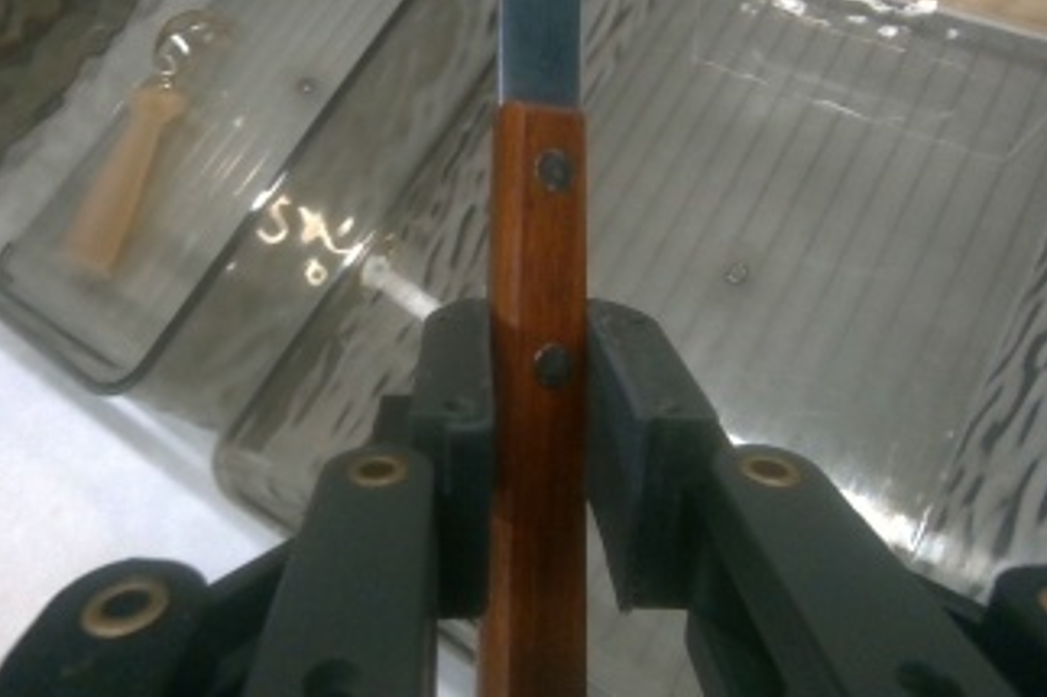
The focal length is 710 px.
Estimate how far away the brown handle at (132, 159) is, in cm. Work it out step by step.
Real size ~ 7.9 cm
Opposite edges: (84, 263), (167, 87)
Size in the image = sqrt((167 - 84)**2 + (263 - 87)**2) = 195 px
Depth = focal length * real size / size in the image = 710 * 7.9 / 195 = 28.8 cm
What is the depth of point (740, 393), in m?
0.21
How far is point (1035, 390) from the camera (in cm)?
16.7
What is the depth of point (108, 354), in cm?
26.0
